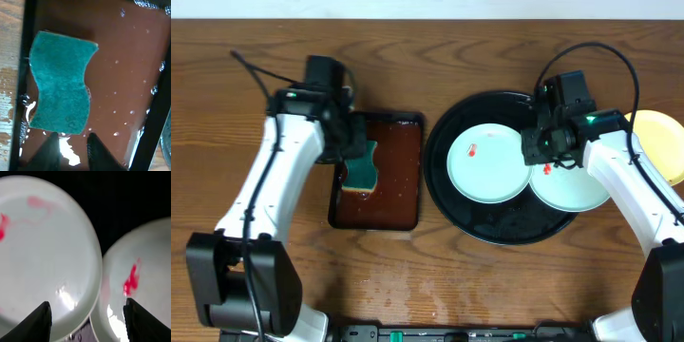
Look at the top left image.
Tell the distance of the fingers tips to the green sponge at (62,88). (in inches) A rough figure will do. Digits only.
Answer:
4
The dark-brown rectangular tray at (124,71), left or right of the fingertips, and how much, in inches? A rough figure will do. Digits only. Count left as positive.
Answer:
-3
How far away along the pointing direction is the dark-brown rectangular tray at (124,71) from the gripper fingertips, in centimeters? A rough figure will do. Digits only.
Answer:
13
